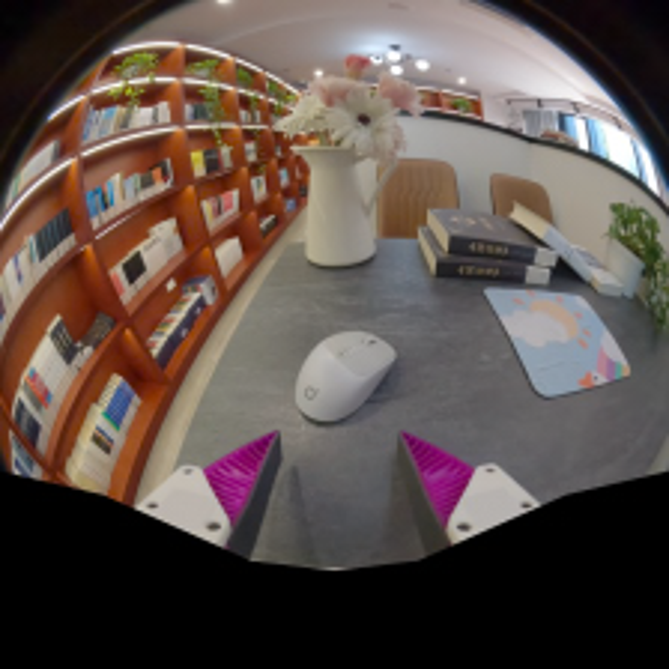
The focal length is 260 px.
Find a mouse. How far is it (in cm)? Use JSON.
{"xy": [338, 377], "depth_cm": 21.2}
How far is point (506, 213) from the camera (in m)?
0.833
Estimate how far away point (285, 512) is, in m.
0.159
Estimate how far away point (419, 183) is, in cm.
105.8
